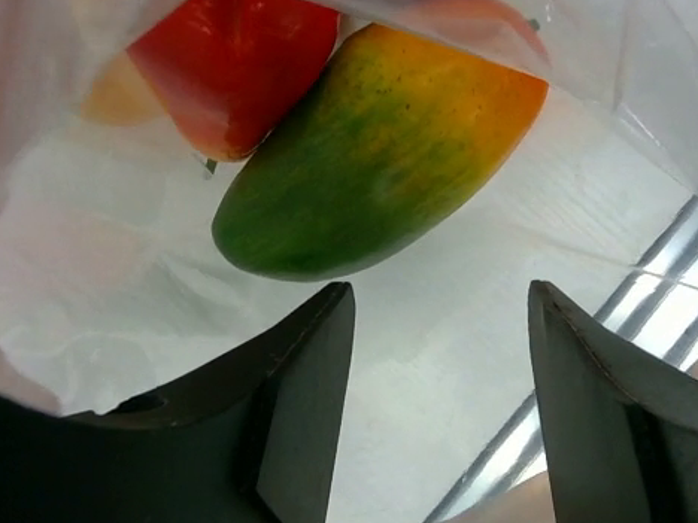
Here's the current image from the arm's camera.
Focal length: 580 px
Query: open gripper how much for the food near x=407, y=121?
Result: ~5.6 cm
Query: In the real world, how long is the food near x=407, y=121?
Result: ~8.9 cm
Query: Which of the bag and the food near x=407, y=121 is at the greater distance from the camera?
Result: the bag
